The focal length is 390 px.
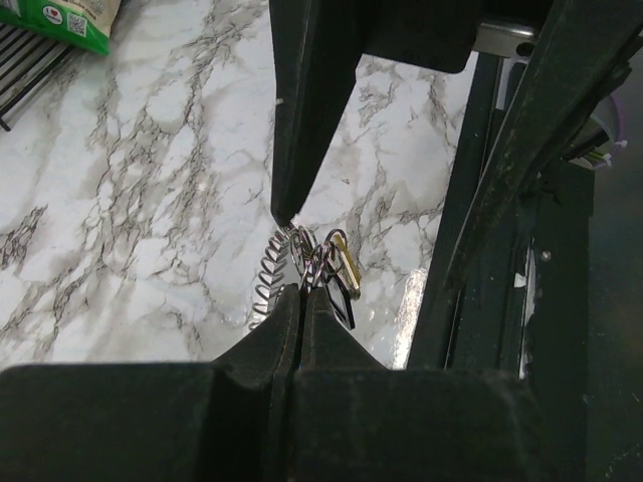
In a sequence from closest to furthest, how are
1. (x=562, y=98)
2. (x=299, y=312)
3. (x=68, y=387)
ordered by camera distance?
1. (x=68, y=387)
2. (x=562, y=98)
3. (x=299, y=312)

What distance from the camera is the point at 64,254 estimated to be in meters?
0.363

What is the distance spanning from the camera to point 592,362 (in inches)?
14.28

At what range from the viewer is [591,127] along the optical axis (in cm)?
49.6

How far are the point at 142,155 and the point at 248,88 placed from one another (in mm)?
149

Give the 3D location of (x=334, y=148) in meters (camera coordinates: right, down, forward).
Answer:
(0.011, -0.111, 0.445)

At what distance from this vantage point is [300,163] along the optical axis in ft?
0.391

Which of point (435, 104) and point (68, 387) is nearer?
point (68, 387)

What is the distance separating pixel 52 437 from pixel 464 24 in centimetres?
14.4

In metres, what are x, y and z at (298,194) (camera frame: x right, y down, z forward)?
(-0.008, -0.016, 0.126)

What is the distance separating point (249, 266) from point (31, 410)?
1.138ft

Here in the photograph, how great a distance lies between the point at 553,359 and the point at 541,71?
0.349 metres

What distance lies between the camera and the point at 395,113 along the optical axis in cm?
47.7

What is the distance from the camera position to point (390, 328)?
0.362 m

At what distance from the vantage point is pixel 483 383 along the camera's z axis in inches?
1.29

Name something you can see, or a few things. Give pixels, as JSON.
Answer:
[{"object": "dark tag", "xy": [340, 299]}, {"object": "keyring", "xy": [311, 259]}, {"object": "silver coil", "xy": [265, 281]}]

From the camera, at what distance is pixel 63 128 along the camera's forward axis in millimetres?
423

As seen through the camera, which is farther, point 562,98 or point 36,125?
point 36,125
